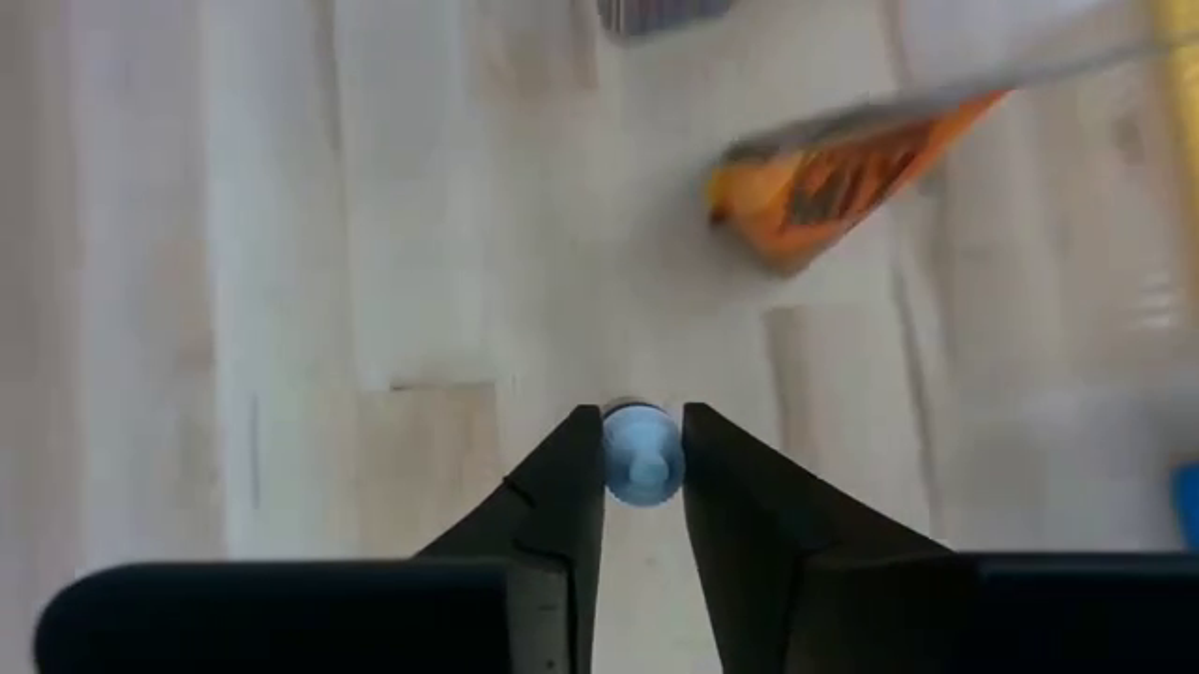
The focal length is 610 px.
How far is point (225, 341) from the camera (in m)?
0.196
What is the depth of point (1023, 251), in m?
0.195
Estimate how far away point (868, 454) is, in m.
0.189
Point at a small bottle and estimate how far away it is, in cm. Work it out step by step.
Position in the image: (643, 439)
Edges: (643, 403), (643, 506)
Span in pixels = 506 - 403 = 103 px
Actual span ≈ 1.8 cm
Distance from the camera = focal length * actual span / span in pixels = 610 * 1.8 / 103 = 10.7 cm
